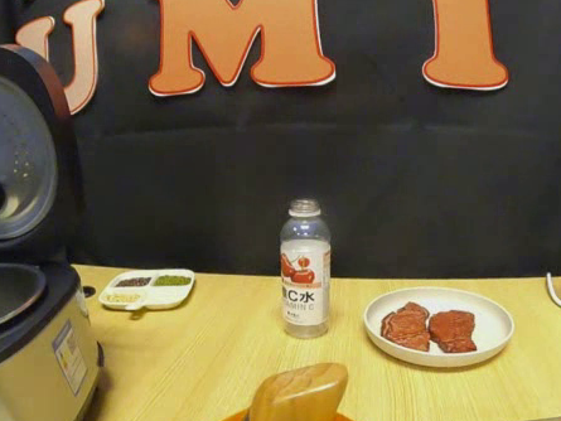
Q1. Who's farther from the camera here, the spot at column 533, row 300 or the spot at column 441, row 217?
A1. the spot at column 441, row 217

Q2. Is the spot at column 289, row 342 less than 0.2 m away from where the picture was taken?
A2. no

Q3. i need the depth for the spot at column 537, row 298
Round it.
A3. 0.54 m

Q4. Say the depth of the spot at column 415, row 8. Round it.
A4. 0.61 m

Q5. Could you tell me how far apart the spot at column 415, row 8 and the spot at column 57, row 396 really are? Round it.
A5. 0.80 m

